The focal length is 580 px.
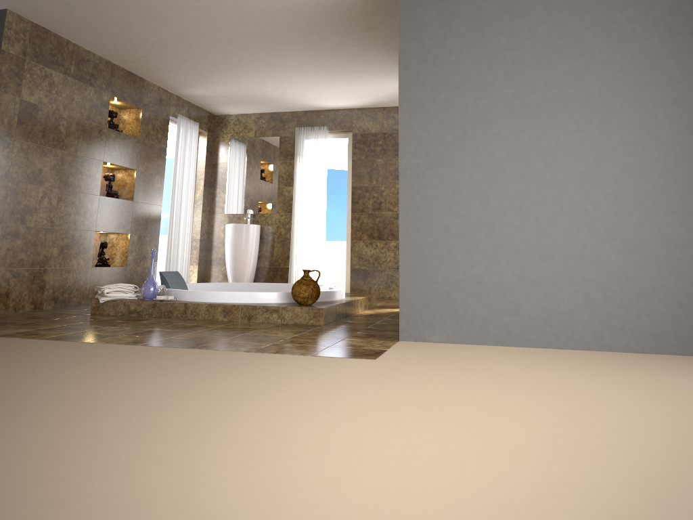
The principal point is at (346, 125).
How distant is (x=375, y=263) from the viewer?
7507 mm

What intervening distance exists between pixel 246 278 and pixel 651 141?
5473 millimetres

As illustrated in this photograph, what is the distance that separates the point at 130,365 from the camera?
2.63 m

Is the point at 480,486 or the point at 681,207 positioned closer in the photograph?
the point at 480,486

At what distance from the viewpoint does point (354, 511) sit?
1155mm

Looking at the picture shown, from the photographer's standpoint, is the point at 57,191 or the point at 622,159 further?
the point at 57,191

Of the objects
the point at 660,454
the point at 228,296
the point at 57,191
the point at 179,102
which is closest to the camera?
the point at 660,454

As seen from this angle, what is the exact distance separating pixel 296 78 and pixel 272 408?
506cm

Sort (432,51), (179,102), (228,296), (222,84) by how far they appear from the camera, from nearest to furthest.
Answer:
1. (432,51)
2. (228,296)
3. (222,84)
4. (179,102)

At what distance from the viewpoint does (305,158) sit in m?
8.02

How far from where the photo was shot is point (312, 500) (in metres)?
1.20

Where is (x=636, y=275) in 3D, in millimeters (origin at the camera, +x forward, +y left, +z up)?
(3328, -1650, -856)

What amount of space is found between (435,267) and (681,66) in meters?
1.91

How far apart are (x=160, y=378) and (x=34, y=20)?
398 centimetres

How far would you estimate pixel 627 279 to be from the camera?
334cm

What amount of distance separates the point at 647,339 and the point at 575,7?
6.62 ft

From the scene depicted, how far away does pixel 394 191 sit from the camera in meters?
7.65

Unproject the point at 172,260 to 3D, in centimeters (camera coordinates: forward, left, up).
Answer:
(718, 213, -166)

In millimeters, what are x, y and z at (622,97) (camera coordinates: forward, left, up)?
(3560, -1678, 168)

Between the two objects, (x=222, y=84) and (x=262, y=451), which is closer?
(x=262, y=451)

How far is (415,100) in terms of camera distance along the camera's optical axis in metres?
3.88

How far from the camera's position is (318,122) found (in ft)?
26.7

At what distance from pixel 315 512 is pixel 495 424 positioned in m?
0.84
